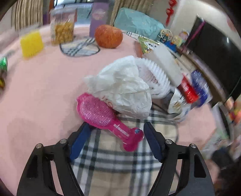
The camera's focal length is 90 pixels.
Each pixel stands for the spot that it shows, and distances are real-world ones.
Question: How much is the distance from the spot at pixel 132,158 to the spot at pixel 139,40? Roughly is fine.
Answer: 15 in

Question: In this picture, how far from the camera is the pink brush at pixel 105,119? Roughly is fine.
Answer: 4 in

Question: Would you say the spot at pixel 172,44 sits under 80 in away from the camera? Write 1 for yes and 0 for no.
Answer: 1

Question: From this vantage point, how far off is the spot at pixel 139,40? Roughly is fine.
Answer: 12 in

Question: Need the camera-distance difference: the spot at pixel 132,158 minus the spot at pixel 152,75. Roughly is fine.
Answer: -1 in

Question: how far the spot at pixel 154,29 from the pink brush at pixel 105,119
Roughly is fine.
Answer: 76 in

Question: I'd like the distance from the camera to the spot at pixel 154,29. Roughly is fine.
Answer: 51 in

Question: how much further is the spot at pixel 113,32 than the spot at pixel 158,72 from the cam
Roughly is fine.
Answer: 4 in

